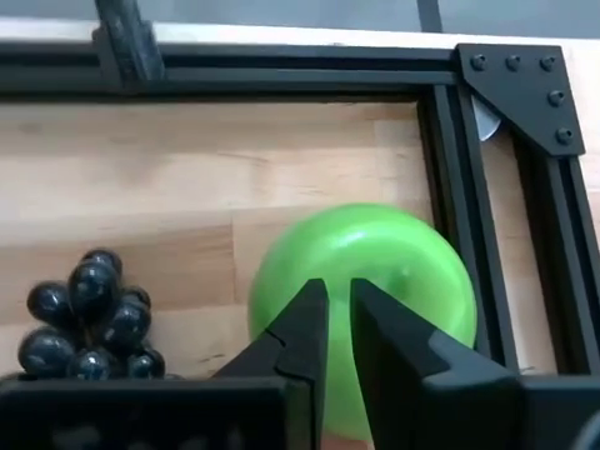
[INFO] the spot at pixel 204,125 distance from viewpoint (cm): 19.0
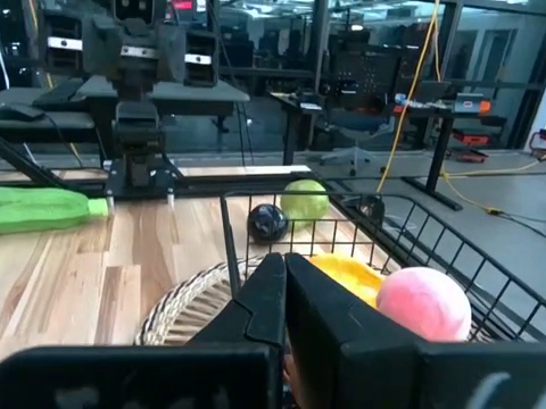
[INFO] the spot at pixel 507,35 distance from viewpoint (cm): 385.7
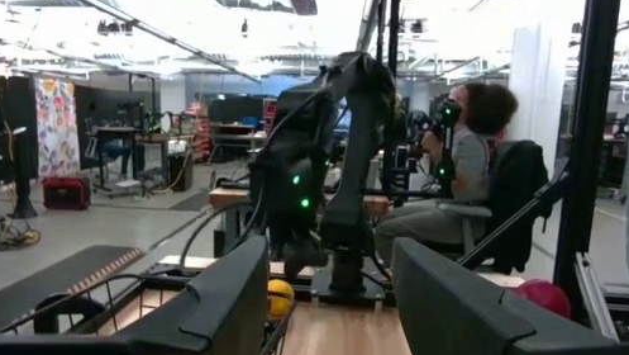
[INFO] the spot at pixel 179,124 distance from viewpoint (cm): 542.2
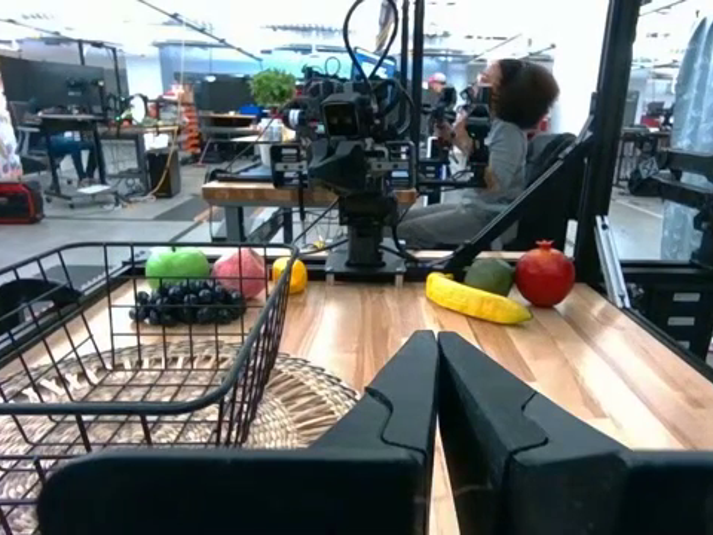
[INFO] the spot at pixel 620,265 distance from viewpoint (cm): 71.5
